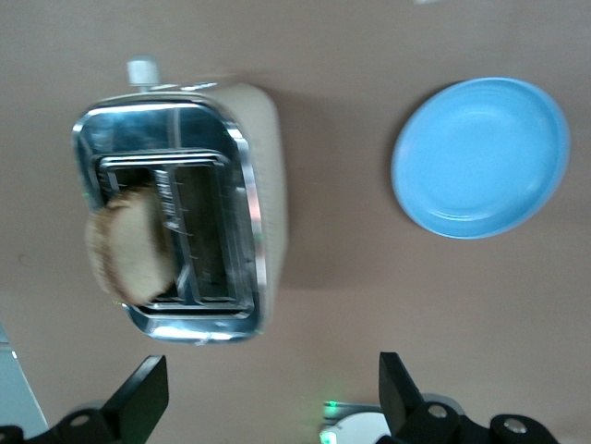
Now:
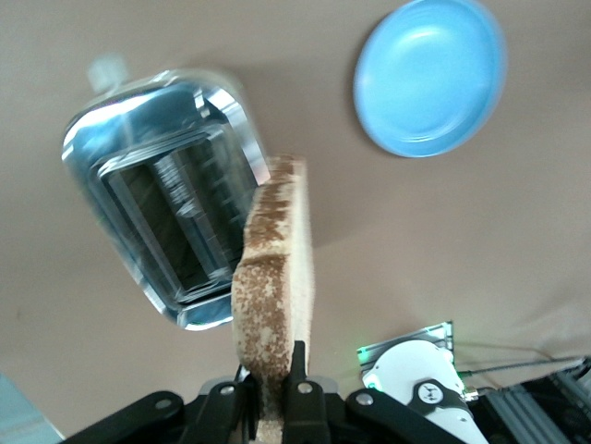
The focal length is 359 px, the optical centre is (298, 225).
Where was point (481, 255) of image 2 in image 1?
[483, 354]
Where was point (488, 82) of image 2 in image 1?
[541, 182]
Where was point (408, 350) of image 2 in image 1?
[377, 421]
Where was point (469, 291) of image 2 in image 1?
[460, 385]
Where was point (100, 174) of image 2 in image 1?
[101, 164]
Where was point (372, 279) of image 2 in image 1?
[360, 339]
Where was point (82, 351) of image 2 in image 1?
[64, 310]
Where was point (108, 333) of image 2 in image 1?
[92, 301]
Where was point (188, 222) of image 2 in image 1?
[172, 236]
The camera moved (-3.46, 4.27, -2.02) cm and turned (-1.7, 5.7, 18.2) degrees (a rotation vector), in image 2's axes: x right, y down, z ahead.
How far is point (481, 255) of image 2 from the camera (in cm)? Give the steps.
Same point in image 1: (483, 354)
Lens distortion: small
With the camera's turn undone = (483, 354) rotated by (1.7, -5.7, -18.2) degrees = (466, 281)
Shift in y = 281 - 255 = 26 px
Pixels from centre = 281 - 225 = 56 px
Depth = (focal length · move down - pixels from centre · move ahead) / shift = (359 · 4.27 - 56 · (-2.02)) / 26 = (1532.93 - (-113.12)) / 26 = 1646.05 / 26 = 63.3 cm
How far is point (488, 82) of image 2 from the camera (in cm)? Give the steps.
Same point in image 1: (541, 182)
Lens distortion: small
With the camera's turn undone = (541, 182) rotated by (1.7, -5.7, -18.2) degrees = (469, 109)
Shift in y = 109 - 82 = 27 px
Pixels from centre = 109 - 225 = -116 px
Depth = (focal length · move down - pixels from centre · move ahead) / shift = (359 · 4.27 - (-116) · (-2.02)) / 27 = (1532.93 - 234.32) / 27 = 1298.61 / 27 = 48.1 cm
